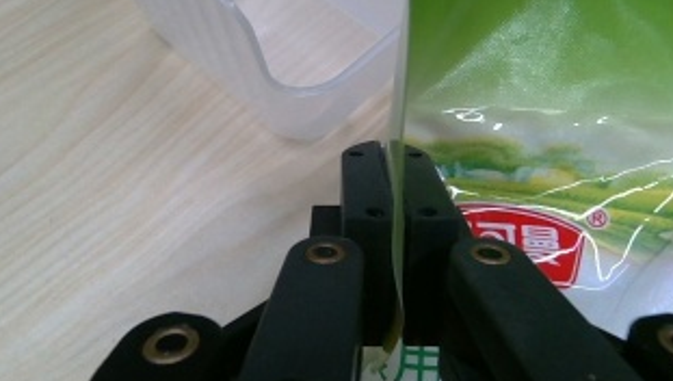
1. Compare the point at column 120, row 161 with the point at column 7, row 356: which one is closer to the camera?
point at column 7, row 356
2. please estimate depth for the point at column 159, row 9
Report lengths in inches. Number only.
8.3
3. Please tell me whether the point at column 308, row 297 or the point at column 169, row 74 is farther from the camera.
point at column 169, row 74
